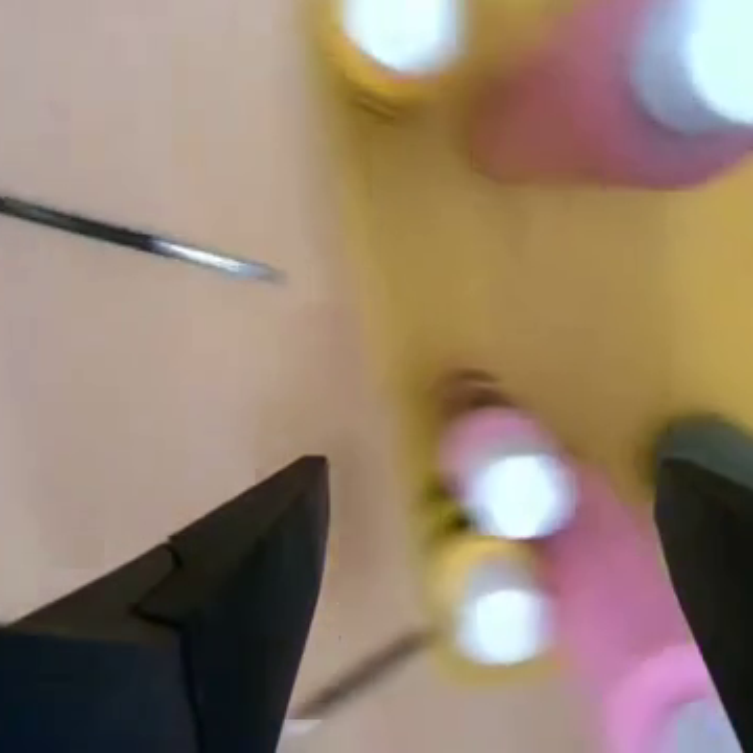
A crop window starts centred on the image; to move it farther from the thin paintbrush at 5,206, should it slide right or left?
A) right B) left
A
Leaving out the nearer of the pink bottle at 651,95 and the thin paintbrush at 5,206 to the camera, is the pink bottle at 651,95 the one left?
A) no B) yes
A
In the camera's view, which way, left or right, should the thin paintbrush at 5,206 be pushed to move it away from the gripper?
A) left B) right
A
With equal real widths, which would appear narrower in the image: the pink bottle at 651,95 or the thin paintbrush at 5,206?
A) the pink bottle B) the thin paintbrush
B
